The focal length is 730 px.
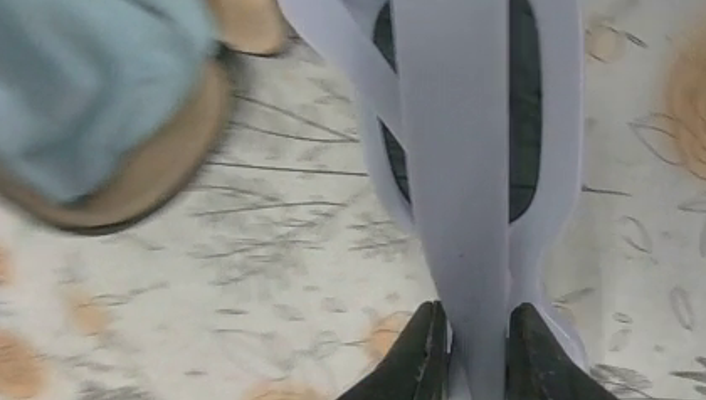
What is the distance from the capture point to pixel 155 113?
196mm

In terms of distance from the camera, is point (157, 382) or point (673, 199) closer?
point (673, 199)

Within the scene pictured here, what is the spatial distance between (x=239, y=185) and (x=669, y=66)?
0.400 ft

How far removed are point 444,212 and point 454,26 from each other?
3.1cm

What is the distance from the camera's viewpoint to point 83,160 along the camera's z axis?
7.43 inches

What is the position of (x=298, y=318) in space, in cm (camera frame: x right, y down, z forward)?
(-1.5, 3.6, 22.4)

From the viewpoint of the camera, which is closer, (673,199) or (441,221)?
(441,221)

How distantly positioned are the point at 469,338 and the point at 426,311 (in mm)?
11

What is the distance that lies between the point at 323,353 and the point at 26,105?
0.339ft

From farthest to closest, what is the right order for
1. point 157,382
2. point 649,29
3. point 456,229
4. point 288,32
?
point 157,382 > point 288,32 > point 649,29 > point 456,229

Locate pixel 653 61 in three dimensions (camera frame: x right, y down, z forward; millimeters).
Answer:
(72, -34, 167)

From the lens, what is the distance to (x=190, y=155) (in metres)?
0.19

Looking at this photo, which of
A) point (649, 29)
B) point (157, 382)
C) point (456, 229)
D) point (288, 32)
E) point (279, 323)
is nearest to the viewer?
point (456, 229)

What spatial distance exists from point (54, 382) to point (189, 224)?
8.6 centimetres

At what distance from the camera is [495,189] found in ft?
0.40

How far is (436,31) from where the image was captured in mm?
119

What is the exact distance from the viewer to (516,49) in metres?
0.12

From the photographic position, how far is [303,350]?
227 millimetres

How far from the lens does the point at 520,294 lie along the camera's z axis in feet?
0.42

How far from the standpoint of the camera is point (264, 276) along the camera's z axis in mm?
224

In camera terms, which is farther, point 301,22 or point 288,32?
point 288,32

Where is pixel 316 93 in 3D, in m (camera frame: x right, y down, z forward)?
(-0.009, -0.028, 0.200)
